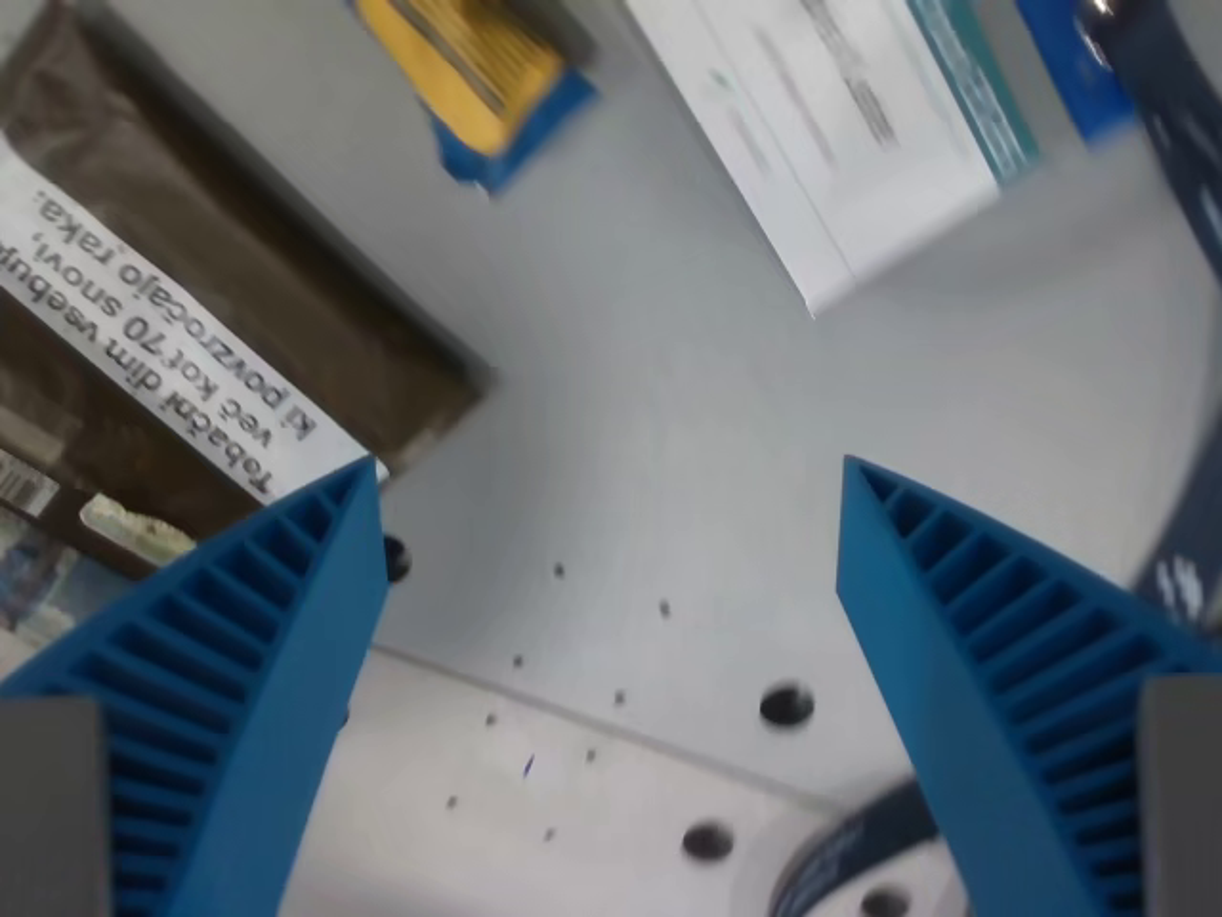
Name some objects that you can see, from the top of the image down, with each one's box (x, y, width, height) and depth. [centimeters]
- yellow and blue packet: [348, 0, 248, 193]; 27.3 cm
- dark blue lanyard: [1083, 0, 139, 281]; 29.3 cm
- white cardboard box: [628, 0, 407, 313]; 30.5 cm
- brown tobacco pouch: [0, 2, 477, 544]; 32.4 cm

